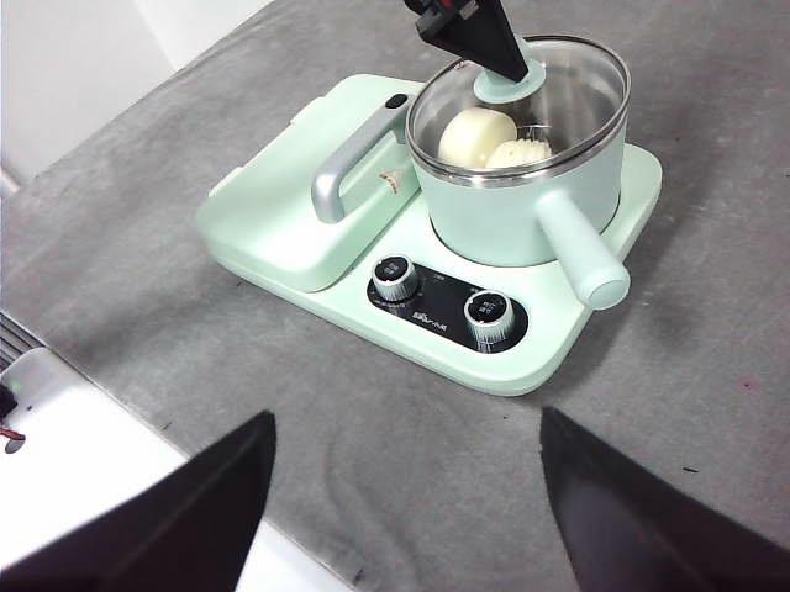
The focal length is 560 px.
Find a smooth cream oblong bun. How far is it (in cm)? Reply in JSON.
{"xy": [475, 130], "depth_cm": 42.1}
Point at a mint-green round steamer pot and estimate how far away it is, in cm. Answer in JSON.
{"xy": [538, 212], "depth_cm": 36.9}
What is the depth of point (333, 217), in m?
0.448
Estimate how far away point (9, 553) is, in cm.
42.8
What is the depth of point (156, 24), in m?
1.470
